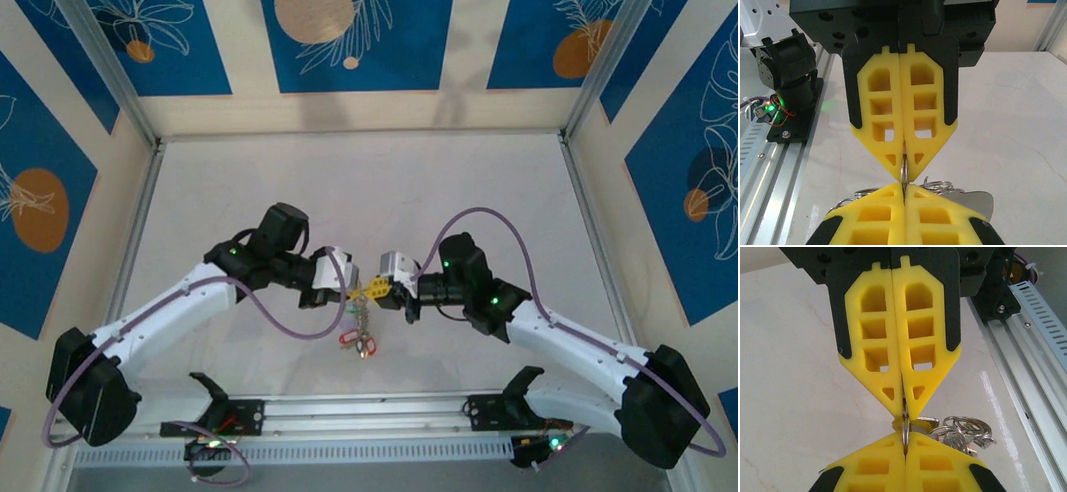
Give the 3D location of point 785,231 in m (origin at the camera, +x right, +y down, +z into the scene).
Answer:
(-0.150, 0.139, 0.254)

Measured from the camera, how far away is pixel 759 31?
28.0 centimetres

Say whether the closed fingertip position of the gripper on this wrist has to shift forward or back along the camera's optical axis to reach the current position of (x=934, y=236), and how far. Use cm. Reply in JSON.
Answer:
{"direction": "back", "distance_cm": 3.4}

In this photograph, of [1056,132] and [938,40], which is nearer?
[938,40]

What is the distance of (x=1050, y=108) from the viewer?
17.92 inches

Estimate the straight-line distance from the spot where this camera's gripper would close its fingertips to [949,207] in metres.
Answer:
0.03

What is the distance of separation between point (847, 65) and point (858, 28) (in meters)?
0.02

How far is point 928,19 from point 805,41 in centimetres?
31.5

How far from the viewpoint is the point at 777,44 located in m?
0.30

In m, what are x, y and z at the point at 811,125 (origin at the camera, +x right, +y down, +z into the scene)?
(-0.176, 0.005, 0.388)

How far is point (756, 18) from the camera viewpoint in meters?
0.28

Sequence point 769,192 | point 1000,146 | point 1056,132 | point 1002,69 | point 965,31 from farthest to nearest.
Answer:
point 1002,69, point 1056,132, point 1000,146, point 769,192, point 965,31

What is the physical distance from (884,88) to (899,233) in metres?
0.07

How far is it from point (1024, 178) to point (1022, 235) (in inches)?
3.61

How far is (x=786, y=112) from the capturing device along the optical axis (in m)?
0.38

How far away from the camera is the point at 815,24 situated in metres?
0.10

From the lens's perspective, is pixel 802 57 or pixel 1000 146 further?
pixel 1000 146

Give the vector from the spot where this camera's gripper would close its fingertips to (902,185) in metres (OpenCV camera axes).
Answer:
(-0.001, -0.006, -0.006)

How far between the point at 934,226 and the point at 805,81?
14.88 inches

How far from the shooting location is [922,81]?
0.10 meters

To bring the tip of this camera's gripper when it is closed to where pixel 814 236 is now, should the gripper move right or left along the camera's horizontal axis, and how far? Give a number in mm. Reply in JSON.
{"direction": "left", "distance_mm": 26}

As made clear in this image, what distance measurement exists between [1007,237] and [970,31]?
26.8 centimetres

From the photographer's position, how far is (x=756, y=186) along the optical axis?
0.29m

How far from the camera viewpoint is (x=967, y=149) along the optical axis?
361mm

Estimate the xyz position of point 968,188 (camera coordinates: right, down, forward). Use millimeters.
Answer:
(101, 102, 307)

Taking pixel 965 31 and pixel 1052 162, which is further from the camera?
pixel 1052 162

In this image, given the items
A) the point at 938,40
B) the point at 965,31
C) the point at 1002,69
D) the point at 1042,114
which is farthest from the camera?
the point at 1002,69
